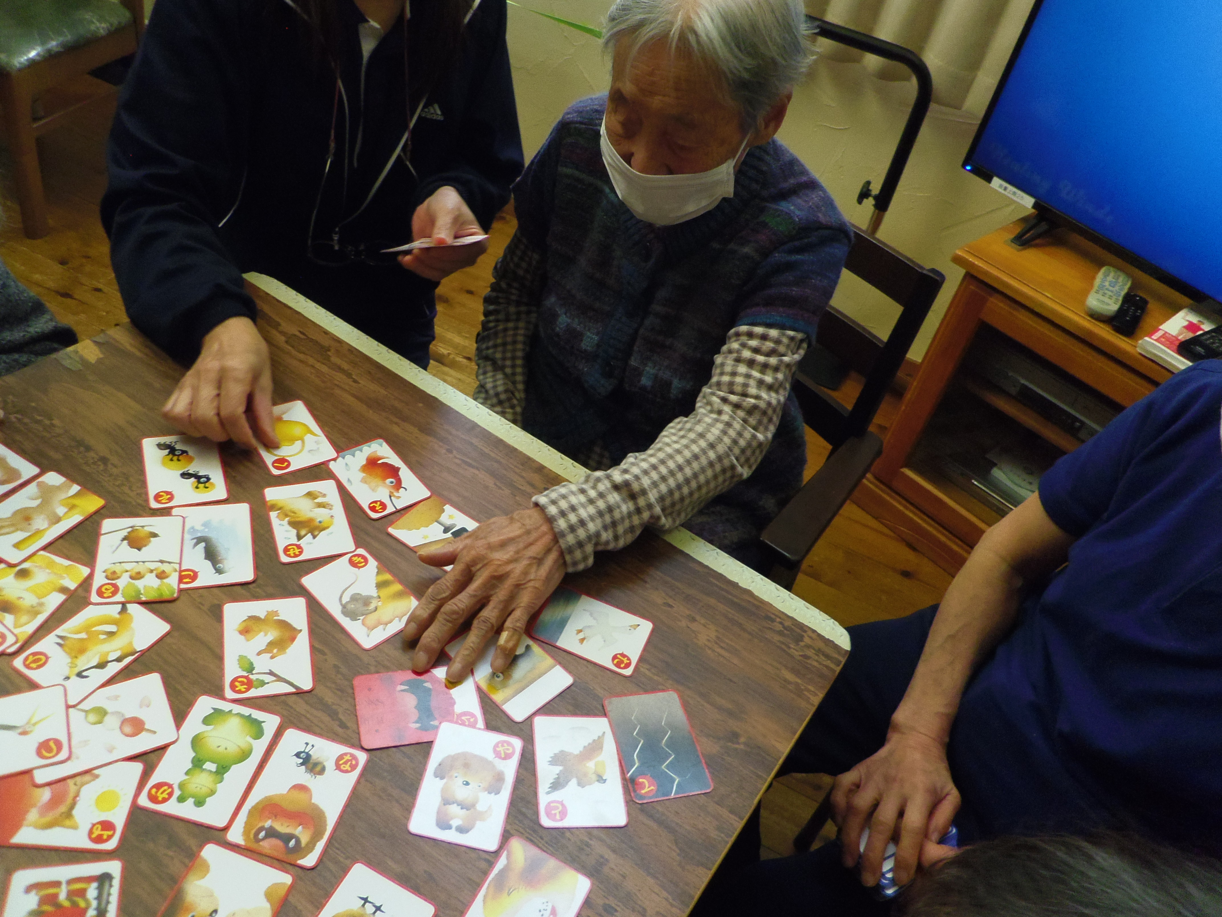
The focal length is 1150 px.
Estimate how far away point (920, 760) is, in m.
1.068
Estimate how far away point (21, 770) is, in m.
0.798
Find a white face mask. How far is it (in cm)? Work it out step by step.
Position in the image: (668, 187)
Opposite edges: (611, 181), (733, 194)
Size in the image = sqrt((733 - 611)**2 + (194 - 181)**2) = 123 px
Actual size ~ 11.9 cm
Depth = focal length * actual size / size in the image = 1150 * 11.9 / 123 = 111.3 cm
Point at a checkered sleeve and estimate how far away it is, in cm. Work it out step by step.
Position in the image: (683, 450)
Opposite edges: (566, 555), (805, 345)
Size in the image = sqrt((805 - 566)**2 + (555 - 345)**2) = 318 px
Actual size ~ 29.6 cm
Depth = focal length * actual size / size in the image = 1150 * 29.6 / 318 = 107.0 cm
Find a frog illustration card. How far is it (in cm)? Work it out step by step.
Position in the image: (210, 763)
Opposite edges: (165, 814), (254, 709)
Size in the image = sqrt((254 - 165)**2 + (814 - 709)**2) = 138 px
Actual size ~ 9.8 cm
Depth = focal length * actual size / size in the image = 1150 * 9.8 / 138 = 81.7 cm
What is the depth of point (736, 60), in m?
1.005
